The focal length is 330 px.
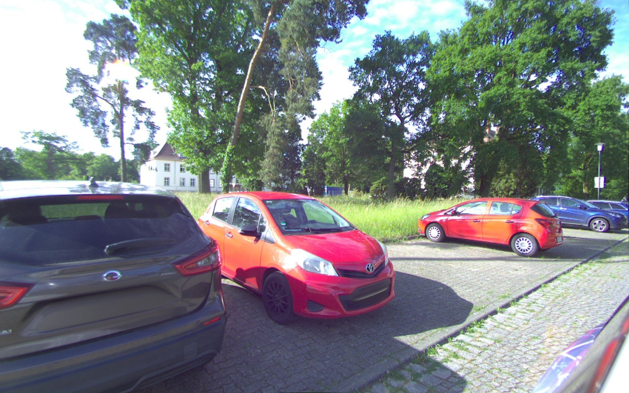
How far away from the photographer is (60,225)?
229 centimetres

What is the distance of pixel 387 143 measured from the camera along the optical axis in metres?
32.9

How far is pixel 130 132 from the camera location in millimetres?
40479

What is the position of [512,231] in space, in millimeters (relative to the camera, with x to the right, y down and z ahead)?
(5457, 997, 8787)

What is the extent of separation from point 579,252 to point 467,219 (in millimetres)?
3051

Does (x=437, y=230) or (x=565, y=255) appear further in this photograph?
(x=437, y=230)

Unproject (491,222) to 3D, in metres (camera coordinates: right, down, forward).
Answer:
(5.12, 0.81, 9.17)

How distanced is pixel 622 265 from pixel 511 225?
2327 millimetres

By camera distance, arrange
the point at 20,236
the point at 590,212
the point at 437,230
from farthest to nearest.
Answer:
1. the point at 590,212
2. the point at 437,230
3. the point at 20,236

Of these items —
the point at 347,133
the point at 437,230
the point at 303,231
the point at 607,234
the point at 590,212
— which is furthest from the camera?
the point at 347,133

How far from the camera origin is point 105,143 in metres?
39.8

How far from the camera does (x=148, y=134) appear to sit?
133ft

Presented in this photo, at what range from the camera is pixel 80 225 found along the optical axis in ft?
7.95

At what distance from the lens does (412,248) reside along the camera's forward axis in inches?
350

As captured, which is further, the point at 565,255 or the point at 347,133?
the point at 347,133

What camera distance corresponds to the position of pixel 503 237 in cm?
896

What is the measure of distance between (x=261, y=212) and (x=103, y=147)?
4363 cm

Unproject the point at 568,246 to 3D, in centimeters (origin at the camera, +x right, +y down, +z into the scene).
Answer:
(806, 160, 1016)

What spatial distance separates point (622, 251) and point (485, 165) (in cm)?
2712

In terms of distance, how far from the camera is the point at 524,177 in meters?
50.8

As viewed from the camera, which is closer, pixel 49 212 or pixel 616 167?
pixel 49 212

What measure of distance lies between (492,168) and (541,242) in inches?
1151

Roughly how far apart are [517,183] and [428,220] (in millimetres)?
48699
